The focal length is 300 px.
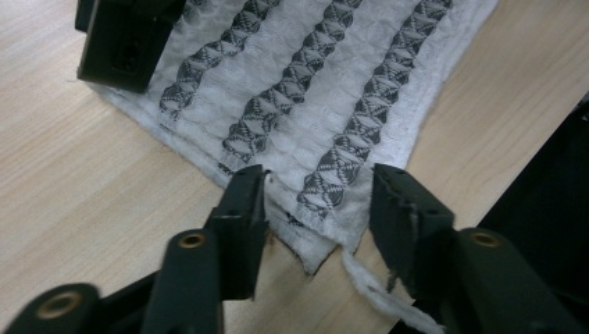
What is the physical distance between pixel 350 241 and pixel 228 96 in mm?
78

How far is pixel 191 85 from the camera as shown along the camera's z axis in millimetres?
132

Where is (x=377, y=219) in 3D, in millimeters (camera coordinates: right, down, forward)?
(25, 16, 91)

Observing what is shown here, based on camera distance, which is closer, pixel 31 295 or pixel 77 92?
pixel 31 295

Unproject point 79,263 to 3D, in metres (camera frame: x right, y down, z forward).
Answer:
(-0.078, 0.035, 0.108)

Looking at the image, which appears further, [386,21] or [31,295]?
[386,21]

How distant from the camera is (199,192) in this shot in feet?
0.383

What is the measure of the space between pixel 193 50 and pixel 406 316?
0.138 meters

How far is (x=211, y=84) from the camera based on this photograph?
5.25 inches

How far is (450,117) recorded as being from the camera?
12.5cm

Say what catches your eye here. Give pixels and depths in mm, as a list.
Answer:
- table (84, 173): 122 mm
- striped towel (327, 89): 131 mm

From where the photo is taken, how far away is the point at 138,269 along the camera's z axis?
0.107 meters

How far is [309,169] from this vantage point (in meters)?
0.117

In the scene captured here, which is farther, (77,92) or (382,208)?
(77,92)

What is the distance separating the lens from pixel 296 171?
117 mm

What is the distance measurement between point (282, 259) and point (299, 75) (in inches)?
3.07

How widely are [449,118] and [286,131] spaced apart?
6.8 cm

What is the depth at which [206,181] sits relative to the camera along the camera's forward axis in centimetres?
11.8
